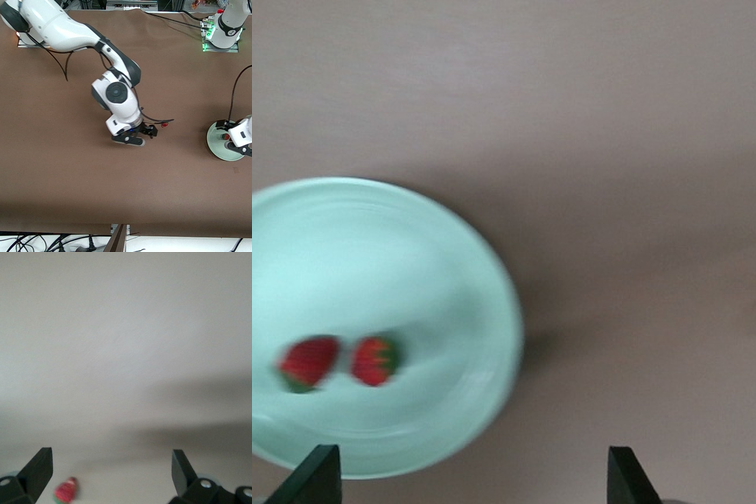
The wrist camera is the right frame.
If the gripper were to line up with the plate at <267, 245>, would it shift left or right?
left

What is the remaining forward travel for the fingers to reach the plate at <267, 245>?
10.6 cm

